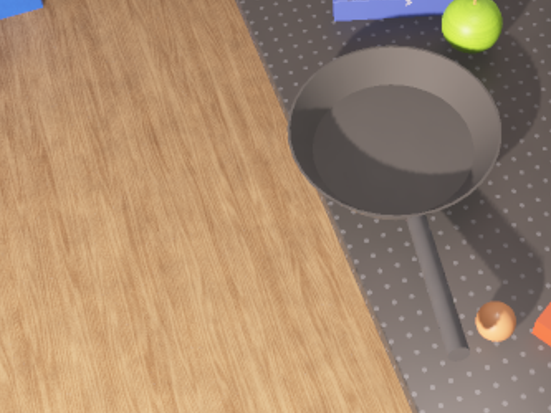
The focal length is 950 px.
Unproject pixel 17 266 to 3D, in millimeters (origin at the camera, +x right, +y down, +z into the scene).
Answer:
(-521, 121, 1964)

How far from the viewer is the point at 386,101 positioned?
1.133 m

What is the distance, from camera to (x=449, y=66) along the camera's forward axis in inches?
43.65

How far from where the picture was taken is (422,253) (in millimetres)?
968

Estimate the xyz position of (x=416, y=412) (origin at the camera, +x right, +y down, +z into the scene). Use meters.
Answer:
(0.138, 0.201, 0.944)

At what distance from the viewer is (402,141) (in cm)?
110.0

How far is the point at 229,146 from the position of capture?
6.832 ft

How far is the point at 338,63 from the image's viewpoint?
112.1 cm

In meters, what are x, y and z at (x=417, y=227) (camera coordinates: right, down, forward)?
(0.148, 0.021, 0.990)

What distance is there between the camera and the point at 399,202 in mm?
1057

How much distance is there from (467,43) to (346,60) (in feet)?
0.485

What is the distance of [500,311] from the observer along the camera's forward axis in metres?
0.941

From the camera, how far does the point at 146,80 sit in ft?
7.214
